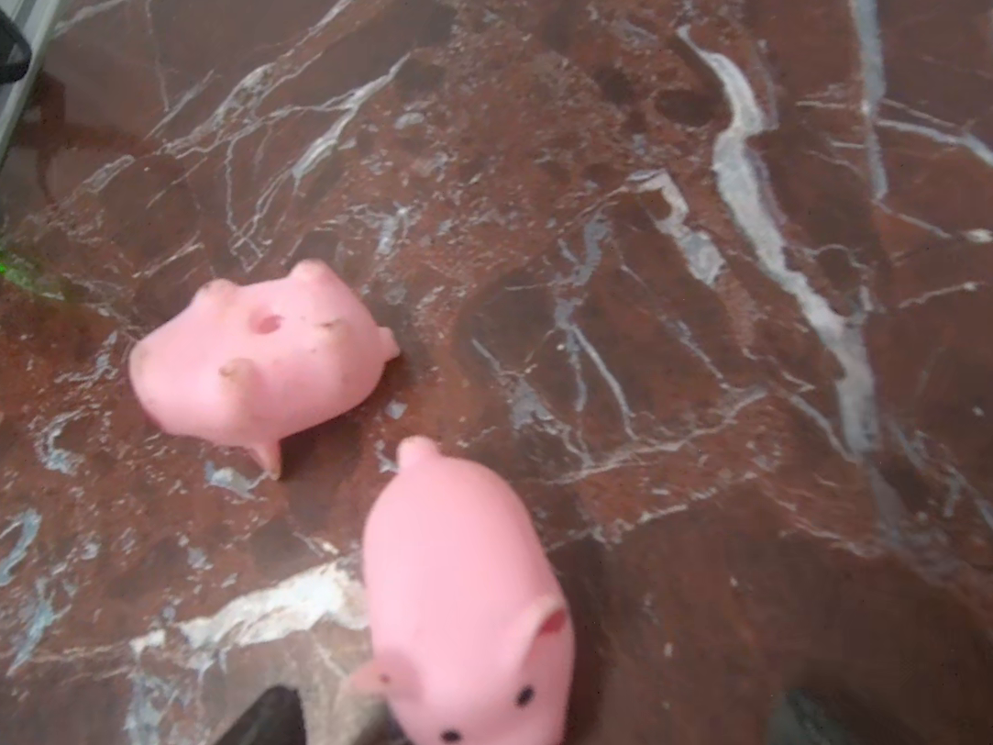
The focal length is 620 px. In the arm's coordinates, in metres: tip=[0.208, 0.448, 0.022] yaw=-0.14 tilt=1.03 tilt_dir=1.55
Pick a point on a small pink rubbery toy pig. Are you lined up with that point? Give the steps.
Small pink rubbery toy pig: at (468, 617)
Where the gripper would land, going straight down: (517, 716)
Error right in the picture ≈ -0.005 m
Error up in the picture ≈ 0.011 m
Picture right, in the arm's axes = (cos(yaw), sin(yaw)) = (cos(-0.14), sin(-0.14)) = (0.990, -0.140)
Picture up, in the arm's axes = (-sin(yaw), cos(yaw)) = (0.140, 0.990)
Move = error right × picture right + error up × picture up = -0.005 × (0.990, -0.140) + 0.011 × (0.140, 0.990) = (-0.003, 0.012) m
Goal = tip + move = (0.208, 0.448) + (-0.003, 0.012) = (0.205, 0.460) m
Distance to move = √((-0.003)² + 0.012²) = 0.012 m
Lined up (within 0.02 m)? 0.012 < 0.02, so yes
